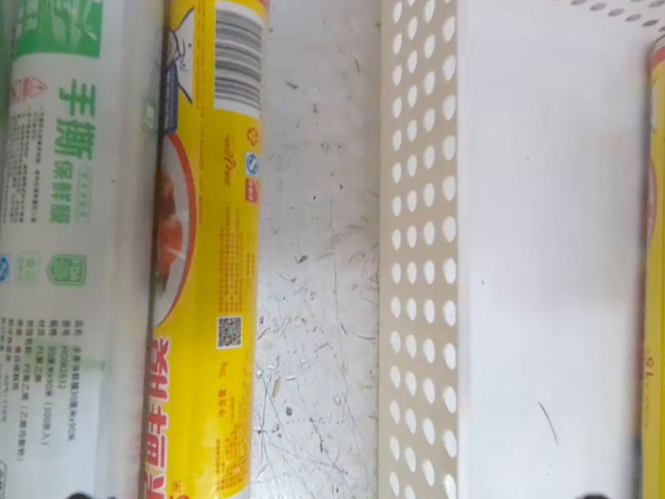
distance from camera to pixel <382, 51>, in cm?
About 25.6 cm.
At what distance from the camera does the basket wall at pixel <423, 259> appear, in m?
About 0.206 m.
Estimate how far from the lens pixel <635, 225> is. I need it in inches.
About 12.4 in.
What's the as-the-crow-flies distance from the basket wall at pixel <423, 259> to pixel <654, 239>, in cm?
About 18.1 cm.
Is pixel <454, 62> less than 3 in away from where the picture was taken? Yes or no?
No.
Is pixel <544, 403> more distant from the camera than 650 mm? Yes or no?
No.
